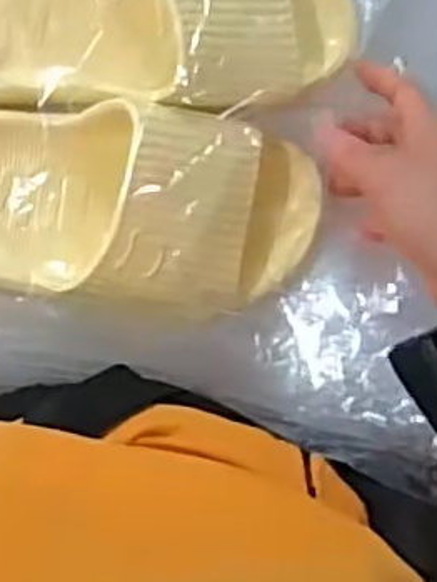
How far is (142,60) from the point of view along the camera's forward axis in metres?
0.462

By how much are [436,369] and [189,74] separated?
0.182 meters

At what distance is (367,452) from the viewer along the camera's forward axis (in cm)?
52.1

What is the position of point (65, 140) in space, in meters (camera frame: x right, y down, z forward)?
(-0.077, -0.076, 0.479)

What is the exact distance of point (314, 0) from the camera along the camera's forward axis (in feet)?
1.681

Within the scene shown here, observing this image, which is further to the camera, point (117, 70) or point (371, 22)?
point (371, 22)

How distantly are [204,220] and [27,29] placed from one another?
0.133 m

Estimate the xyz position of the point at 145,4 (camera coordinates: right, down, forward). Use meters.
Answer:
(-0.035, -0.137, 0.455)

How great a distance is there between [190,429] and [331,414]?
11.8 cm

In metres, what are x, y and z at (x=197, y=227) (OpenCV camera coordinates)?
(-0.010, -0.031, 0.473)

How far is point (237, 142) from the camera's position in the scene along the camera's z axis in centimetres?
47.8

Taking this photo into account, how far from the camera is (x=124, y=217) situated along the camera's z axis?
453mm

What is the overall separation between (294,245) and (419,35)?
0.136 metres

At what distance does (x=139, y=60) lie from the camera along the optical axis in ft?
1.520

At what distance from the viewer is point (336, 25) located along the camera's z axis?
20.26 inches

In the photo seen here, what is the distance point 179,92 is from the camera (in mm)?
451

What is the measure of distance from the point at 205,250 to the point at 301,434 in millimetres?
119

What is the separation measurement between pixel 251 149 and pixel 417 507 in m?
0.197

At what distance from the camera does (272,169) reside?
521mm

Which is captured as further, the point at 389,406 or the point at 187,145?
the point at 389,406
